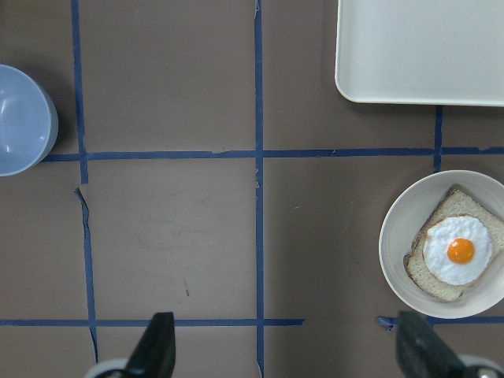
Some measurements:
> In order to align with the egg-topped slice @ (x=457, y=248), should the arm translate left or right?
right
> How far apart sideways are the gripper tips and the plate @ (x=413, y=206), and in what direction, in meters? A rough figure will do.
right 0.20 m
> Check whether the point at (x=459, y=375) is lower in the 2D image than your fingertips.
yes
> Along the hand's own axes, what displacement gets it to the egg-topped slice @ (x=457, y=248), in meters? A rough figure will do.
right 0.25 m / down 0.05 m / forward 0.31 m
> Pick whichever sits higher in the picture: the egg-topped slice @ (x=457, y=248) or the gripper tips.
the egg-topped slice @ (x=457, y=248)
